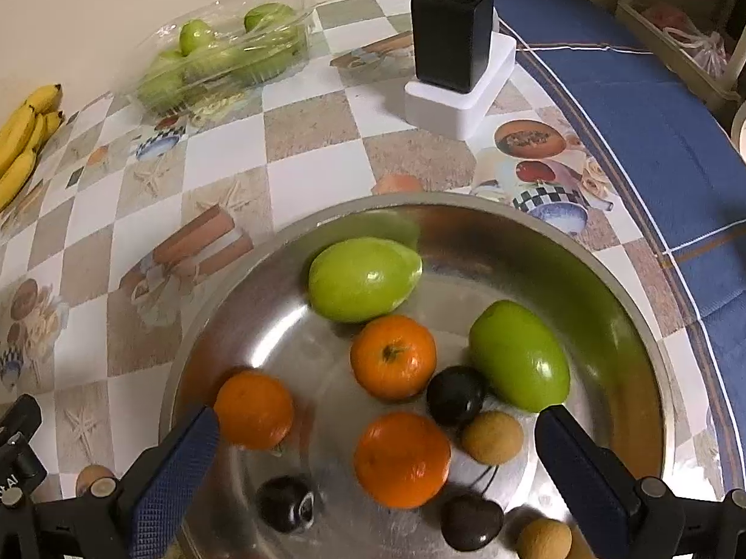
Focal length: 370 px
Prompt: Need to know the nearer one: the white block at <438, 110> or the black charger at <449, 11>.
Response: The black charger

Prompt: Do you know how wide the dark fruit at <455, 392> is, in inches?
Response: Approximately 1.0 in

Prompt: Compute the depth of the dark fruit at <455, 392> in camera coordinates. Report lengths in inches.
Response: Approximately 5.8 in

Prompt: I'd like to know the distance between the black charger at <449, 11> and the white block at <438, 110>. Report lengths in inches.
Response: Approximately 2.7 in

